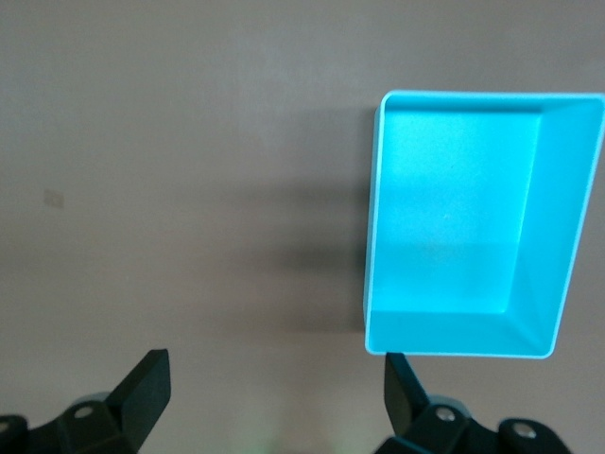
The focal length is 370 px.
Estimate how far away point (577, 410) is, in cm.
59.8
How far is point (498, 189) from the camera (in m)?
0.507
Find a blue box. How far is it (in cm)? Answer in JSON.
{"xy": [482, 175], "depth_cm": 50.2}
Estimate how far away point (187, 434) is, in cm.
64.1
